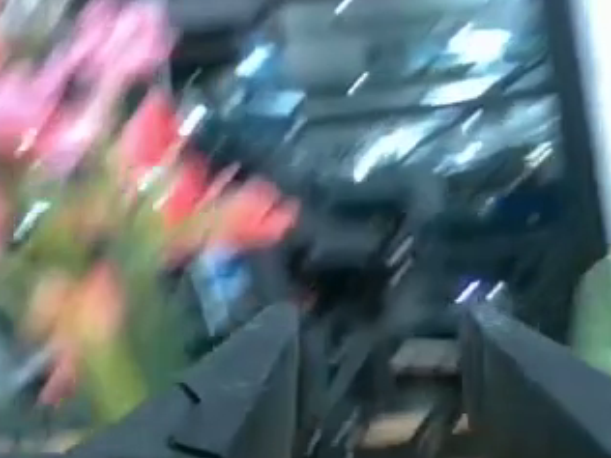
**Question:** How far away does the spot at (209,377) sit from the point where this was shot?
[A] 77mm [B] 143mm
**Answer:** A

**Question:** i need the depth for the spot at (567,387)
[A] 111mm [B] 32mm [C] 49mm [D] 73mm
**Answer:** D

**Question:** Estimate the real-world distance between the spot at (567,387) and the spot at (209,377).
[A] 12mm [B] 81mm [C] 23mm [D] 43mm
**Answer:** D

